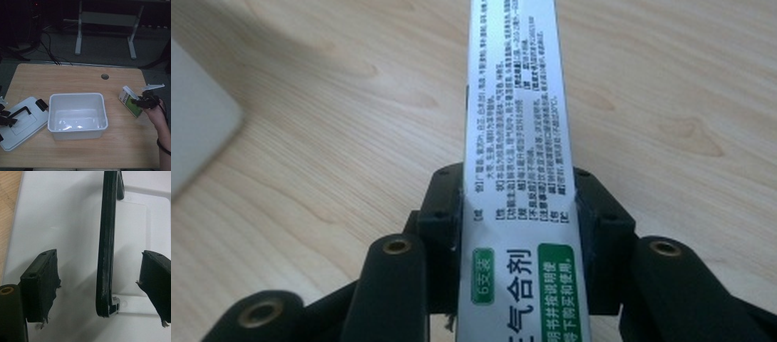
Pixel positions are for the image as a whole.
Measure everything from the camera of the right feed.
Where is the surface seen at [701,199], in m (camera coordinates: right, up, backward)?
(0.127, -0.016, -0.187)

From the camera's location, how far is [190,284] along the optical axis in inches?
6.84

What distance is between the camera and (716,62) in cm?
22.8

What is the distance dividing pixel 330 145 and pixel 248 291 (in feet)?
0.293

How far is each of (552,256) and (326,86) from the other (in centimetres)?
20.4

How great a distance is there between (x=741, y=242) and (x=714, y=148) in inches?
2.23

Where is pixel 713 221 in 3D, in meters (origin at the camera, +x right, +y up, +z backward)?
(0.130, -0.028, -0.182)

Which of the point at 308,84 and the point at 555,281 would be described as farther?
the point at 308,84

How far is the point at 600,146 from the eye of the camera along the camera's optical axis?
202 mm

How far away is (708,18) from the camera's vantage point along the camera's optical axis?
0.246 m

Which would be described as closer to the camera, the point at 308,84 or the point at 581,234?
the point at 581,234

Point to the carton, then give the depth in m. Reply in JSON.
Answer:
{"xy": [513, 84], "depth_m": 0.101}

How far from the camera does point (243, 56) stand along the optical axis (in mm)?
240

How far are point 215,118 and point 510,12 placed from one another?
0.573 feet

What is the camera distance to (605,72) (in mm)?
226

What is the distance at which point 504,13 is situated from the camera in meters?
0.122

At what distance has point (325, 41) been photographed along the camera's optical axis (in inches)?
9.60

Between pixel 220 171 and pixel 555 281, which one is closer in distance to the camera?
pixel 555 281
